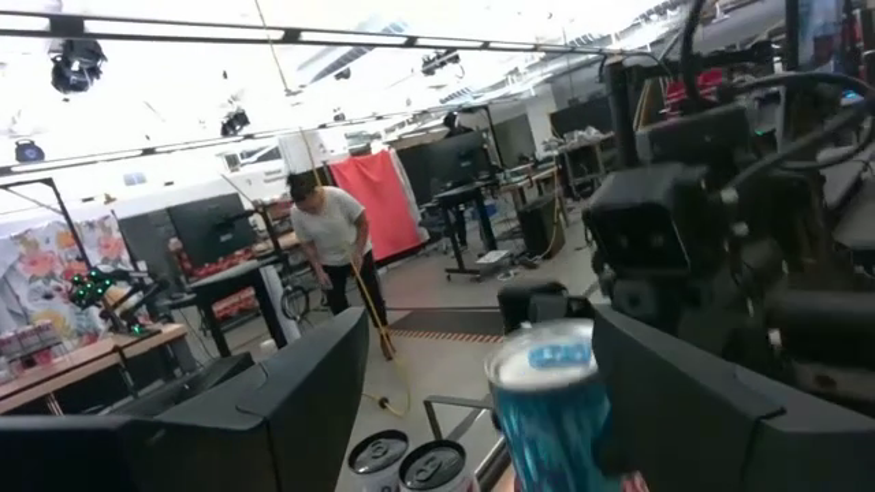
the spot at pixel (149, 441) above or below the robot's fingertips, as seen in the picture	Below
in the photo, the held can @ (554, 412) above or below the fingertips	Below
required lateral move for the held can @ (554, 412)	Right
